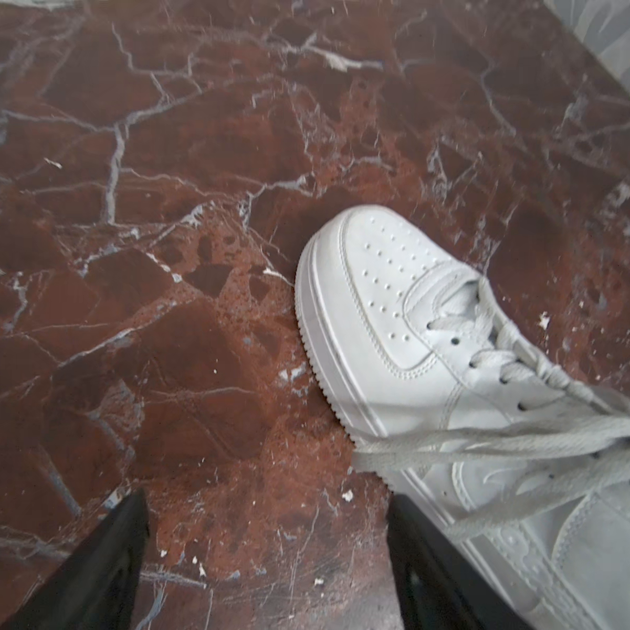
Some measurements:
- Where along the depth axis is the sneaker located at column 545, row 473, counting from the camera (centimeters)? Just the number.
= 14.6
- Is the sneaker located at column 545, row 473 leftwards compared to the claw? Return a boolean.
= False
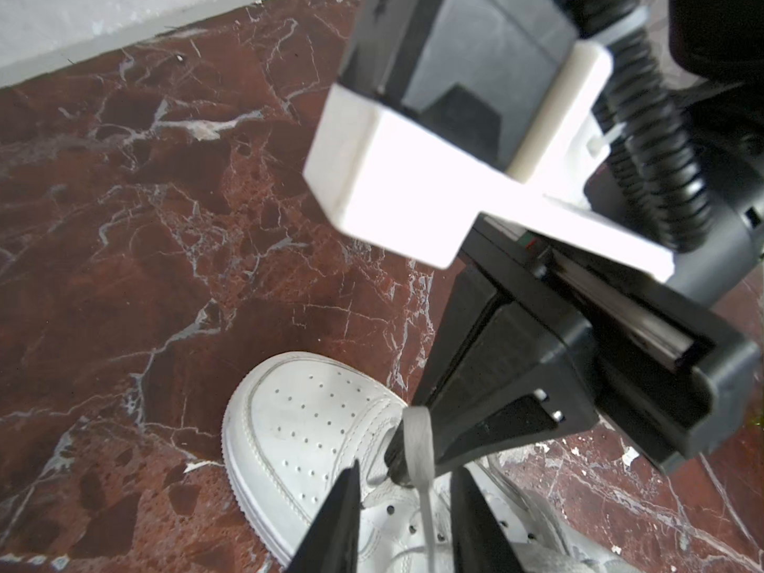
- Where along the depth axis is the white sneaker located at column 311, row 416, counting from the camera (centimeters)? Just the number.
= 18.3
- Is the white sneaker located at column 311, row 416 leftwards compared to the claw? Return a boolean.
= True
